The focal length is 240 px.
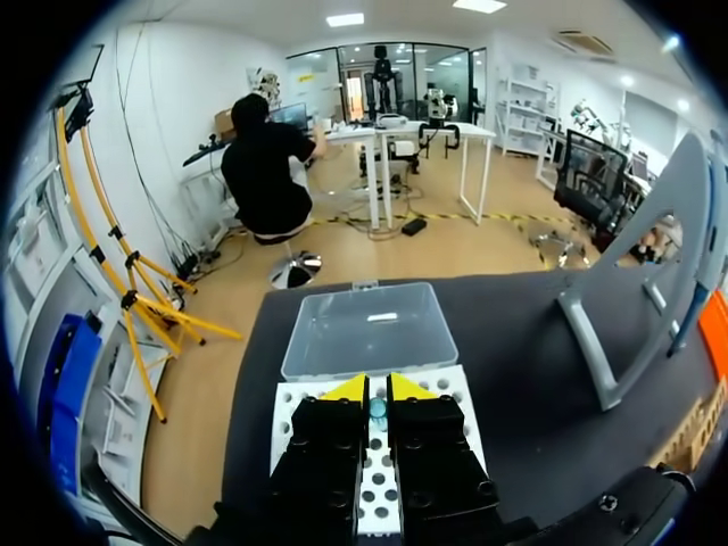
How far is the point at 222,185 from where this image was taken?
6.310 ft

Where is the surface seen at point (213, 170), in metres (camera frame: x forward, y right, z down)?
(1.277, -1.151, -0.812)

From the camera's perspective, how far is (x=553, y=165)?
3.10m

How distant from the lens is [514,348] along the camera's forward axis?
0.22m

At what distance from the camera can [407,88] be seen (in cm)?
384.3

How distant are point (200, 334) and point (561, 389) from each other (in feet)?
5.33

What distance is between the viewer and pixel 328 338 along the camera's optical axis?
0.24 meters

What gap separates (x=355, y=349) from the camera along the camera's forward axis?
232 millimetres

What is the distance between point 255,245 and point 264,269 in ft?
1.22

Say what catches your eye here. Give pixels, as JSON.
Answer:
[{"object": "white tip box", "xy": [457, 396]}]

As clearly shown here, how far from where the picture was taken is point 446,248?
1.58 m

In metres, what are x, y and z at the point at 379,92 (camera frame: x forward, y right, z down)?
(2.094, 0.033, -2.172)

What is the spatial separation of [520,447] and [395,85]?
305.1 centimetres

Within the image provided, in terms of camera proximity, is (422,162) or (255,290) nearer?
(255,290)

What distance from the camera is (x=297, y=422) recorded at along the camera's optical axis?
74mm

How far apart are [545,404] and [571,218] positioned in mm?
2618

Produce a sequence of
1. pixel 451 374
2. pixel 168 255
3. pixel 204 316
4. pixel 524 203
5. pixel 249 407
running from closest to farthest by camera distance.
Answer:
pixel 451 374
pixel 249 407
pixel 204 316
pixel 168 255
pixel 524 203

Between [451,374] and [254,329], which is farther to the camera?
[254,329]
